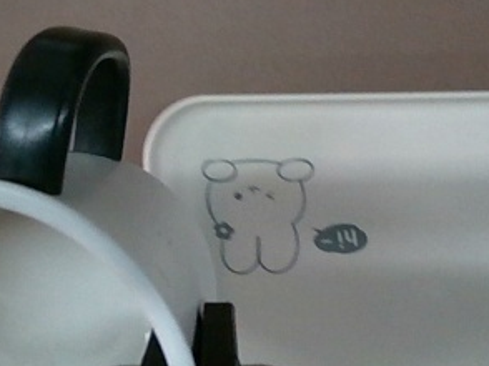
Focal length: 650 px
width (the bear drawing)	50 millimeters
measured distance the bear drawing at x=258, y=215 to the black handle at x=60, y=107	230 millimeters
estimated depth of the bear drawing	350 millimeters
